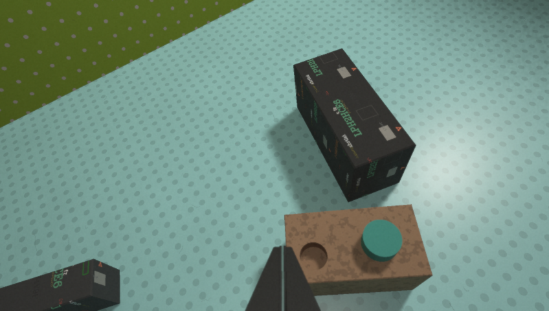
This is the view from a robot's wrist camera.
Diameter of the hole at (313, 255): 15 millimetres
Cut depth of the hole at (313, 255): 9 millimetres
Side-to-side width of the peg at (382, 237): 19 millimetres
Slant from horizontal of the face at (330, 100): 0 degrees
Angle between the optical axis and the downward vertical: 33 degrees
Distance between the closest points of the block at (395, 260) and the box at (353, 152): 21 millimetres
